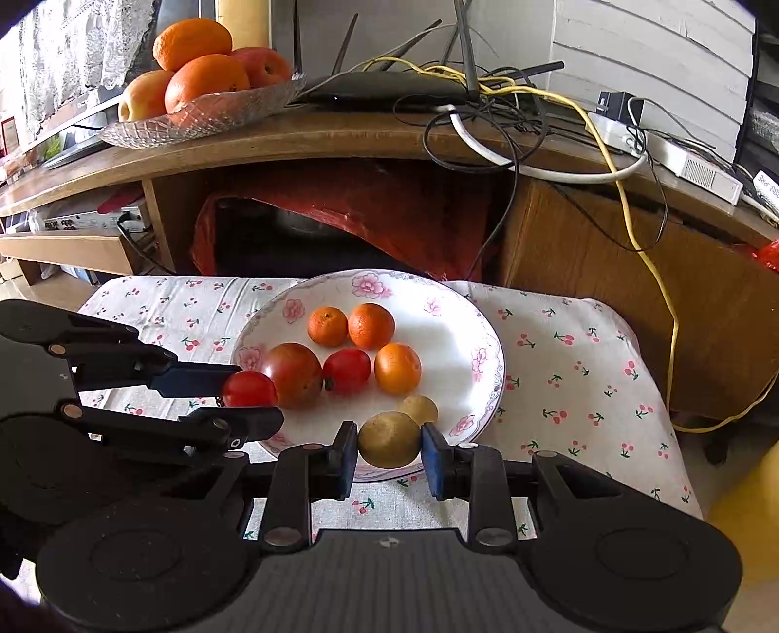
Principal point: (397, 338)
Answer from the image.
Relative to the camera, what is the 3D location of the apple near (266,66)? Give three values in millimeters along the axes x right, y down, z forward.

(-131, -287, 278)

